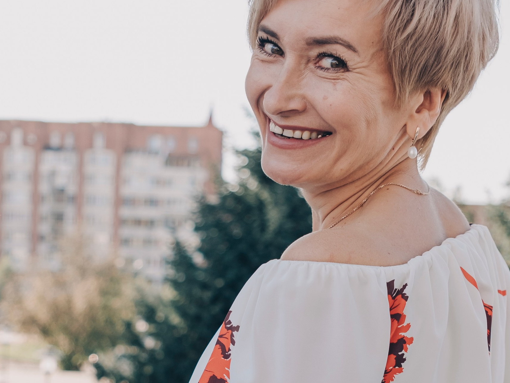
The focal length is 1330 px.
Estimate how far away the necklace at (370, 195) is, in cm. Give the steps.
Opposite edges: (327, 228), (429, 192)
Real size: about 9.7 cm
Apparent size = sqrt((429 - 327)^2 + (228 - 192)^2) = 108 px
Distance = focal length * real size / apparent size = 1330 * 9.7 / 108 = 119.5 cm
